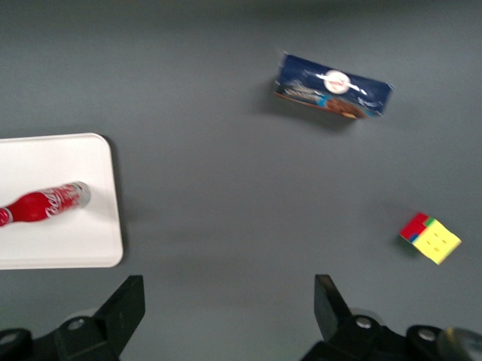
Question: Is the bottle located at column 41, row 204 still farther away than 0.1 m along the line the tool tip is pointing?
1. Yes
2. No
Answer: 1. Yes

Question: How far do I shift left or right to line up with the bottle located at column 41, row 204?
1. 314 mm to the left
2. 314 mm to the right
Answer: 1. 314 mm to the left

